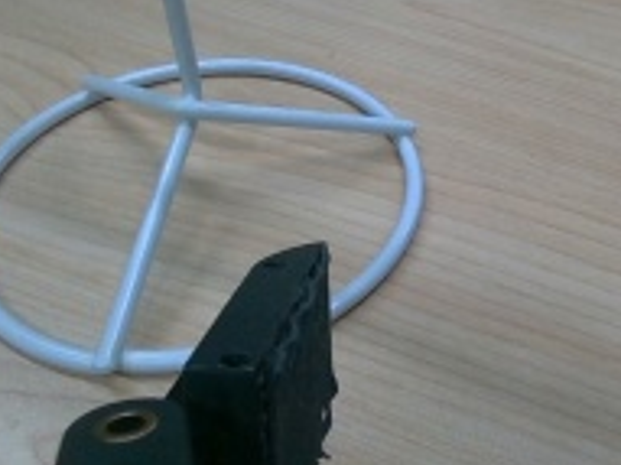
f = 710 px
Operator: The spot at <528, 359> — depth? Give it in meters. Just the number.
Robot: 0.170
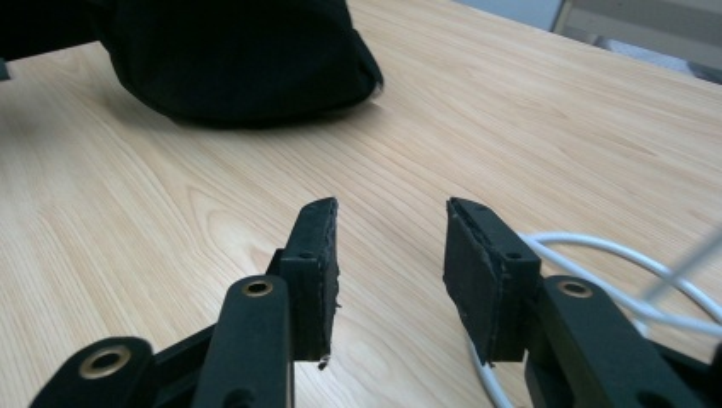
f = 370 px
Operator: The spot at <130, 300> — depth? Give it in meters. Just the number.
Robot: 0.183
